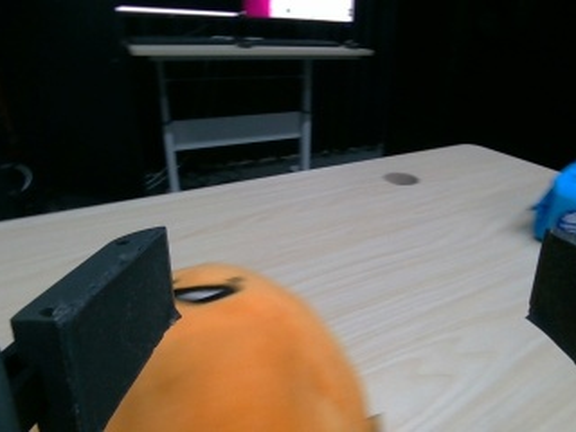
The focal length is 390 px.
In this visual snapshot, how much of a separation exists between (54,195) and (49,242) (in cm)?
153.0

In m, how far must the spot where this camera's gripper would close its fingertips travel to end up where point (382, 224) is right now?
0.324

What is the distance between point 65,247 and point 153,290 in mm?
353

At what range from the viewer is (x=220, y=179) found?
2316mm

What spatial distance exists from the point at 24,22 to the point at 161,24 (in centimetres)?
59.2

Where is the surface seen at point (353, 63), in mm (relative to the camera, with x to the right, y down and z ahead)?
(347, -795, 2020)

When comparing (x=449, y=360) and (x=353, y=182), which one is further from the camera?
(x=353, y=182)

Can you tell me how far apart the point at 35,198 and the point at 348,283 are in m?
1.736

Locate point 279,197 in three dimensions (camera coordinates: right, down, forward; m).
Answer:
(-0.009, -0.023, 0.487)

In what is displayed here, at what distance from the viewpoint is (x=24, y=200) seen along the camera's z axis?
1633mm

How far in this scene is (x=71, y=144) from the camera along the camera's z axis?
164.7 centimetres

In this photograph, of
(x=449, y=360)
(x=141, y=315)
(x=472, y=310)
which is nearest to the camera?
(x=141, y=315)

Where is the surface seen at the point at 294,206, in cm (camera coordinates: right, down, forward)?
(0.9, -1.2, 46.6)

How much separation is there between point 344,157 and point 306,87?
1.519 feet

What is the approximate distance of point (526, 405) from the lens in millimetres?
221

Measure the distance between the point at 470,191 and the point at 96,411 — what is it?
1.718 feet

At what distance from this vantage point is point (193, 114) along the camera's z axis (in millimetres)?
2055

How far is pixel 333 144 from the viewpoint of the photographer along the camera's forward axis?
7.233ft

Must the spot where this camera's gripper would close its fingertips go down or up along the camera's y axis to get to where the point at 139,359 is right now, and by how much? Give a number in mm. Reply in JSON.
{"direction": "down", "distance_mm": 21}

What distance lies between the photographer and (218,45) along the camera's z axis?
1.688m

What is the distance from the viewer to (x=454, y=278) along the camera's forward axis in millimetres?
334

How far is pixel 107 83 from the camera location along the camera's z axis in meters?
1.542

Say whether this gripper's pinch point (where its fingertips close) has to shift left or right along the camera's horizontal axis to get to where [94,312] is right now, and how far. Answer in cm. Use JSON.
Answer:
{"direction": "left", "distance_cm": 4.9}

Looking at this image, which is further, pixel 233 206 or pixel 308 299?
pixel 233 206

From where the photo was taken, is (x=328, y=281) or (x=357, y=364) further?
(x=328, y=281)

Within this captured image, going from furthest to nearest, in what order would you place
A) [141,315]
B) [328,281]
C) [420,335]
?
1. [328,281]
2. [420,335]
3. [141,315]

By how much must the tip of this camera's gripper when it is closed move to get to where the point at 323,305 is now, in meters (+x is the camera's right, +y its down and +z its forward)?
(0.010, 0.063, 0.194)
